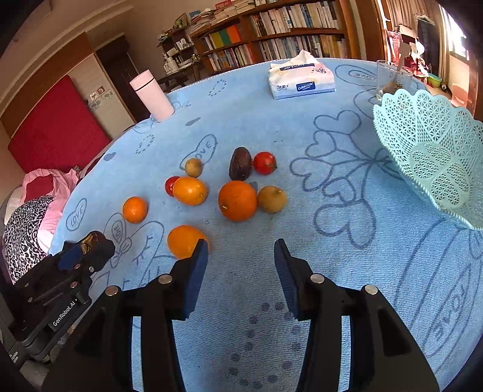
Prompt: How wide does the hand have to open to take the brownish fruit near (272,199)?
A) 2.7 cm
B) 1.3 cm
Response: A

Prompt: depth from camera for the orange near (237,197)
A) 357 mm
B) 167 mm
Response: B

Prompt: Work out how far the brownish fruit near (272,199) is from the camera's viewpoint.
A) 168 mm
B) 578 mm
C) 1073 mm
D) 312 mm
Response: A

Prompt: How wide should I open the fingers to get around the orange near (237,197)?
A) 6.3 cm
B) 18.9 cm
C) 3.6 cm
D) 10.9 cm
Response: C

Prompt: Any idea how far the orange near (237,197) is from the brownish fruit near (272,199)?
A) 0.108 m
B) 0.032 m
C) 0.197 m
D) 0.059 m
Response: B

